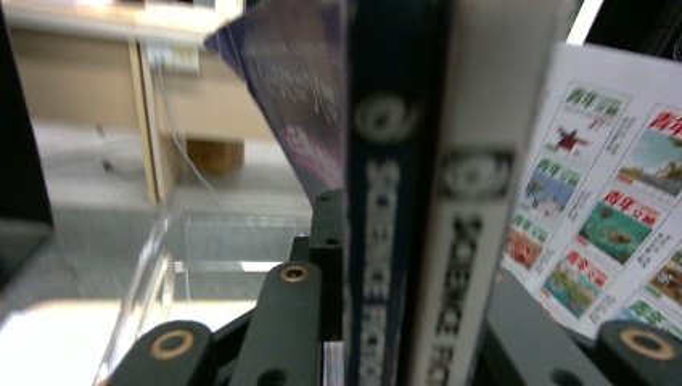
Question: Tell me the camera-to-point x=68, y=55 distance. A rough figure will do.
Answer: Point x=68, y=55 is at a depth of 1163 mm.

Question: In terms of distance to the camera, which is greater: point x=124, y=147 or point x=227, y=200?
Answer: Of point x=124, y=147 and point x=227, y=200, the more remote from the camera is point x=124, y=147.

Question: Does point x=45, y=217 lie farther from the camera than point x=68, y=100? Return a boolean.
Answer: false

